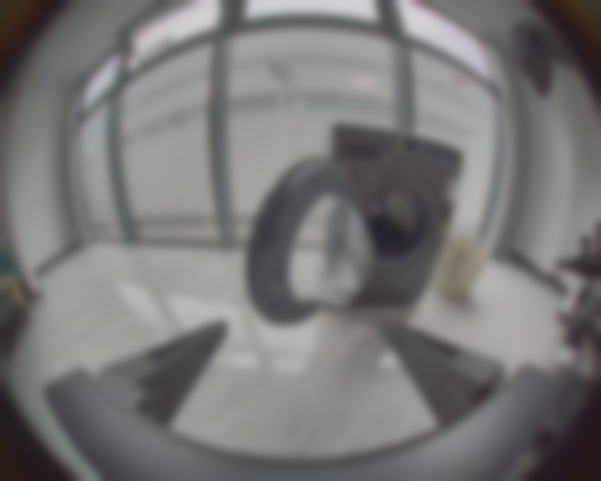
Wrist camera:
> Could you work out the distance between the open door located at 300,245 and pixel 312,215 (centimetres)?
6.3 cm.
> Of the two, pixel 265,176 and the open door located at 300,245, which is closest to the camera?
The open door located at 300,245.
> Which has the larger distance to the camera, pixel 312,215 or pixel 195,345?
Pixel 312,215.
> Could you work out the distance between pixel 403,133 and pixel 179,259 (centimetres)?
172.0 cm.
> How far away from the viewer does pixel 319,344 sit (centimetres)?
61.6 cm.
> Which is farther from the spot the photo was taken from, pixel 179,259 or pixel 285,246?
Pixel 179,259.
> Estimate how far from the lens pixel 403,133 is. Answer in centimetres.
45.6 cm.
